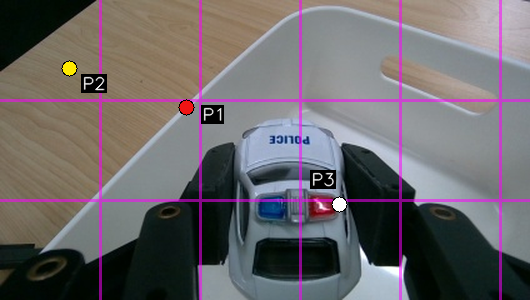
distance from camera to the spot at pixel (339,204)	8.2 centimetres
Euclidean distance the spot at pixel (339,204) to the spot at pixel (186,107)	10.3 centimetres
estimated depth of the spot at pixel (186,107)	15.1 centimetres
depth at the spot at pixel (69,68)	31.7 centimetres
